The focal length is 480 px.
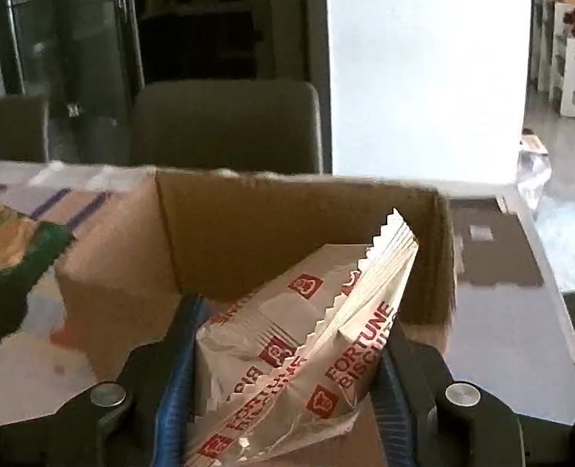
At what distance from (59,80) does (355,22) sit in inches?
50.14

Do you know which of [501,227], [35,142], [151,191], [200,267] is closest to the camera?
[151,191]

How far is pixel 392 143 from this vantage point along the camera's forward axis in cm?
144.1

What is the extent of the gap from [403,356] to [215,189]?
296 mm

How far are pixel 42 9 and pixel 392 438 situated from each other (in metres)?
2.080

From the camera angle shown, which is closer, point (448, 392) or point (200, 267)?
point (448, 392)

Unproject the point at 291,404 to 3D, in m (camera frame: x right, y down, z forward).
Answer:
(0.001, 0.035, 0.093)

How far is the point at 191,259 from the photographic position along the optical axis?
0.417 meters

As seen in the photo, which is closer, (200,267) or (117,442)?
(117,442)

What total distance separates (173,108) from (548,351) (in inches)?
29.25

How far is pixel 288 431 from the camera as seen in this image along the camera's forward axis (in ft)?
0.308

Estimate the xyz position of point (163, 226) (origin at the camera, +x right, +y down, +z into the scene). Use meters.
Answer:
(-0.107, -0.004, 0.404)

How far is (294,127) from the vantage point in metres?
0.811

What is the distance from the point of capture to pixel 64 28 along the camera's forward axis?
164.6cm

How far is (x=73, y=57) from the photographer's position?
170.7cm

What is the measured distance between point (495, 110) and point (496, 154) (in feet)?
0.479

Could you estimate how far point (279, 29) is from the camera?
151.5 centimetres

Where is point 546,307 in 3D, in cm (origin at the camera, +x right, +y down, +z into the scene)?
(25.6, 8.0, 42.1)

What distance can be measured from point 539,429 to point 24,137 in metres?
1.030

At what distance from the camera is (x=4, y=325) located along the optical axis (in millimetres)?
123

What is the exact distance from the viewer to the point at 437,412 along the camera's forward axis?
0.254ft

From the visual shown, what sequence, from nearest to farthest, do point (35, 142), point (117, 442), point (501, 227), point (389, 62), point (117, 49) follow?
point (117, 442), point (501, 227), point (35, 142), point (389, 62), point (117, 49)

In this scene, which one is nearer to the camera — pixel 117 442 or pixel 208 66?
pixel 117 442
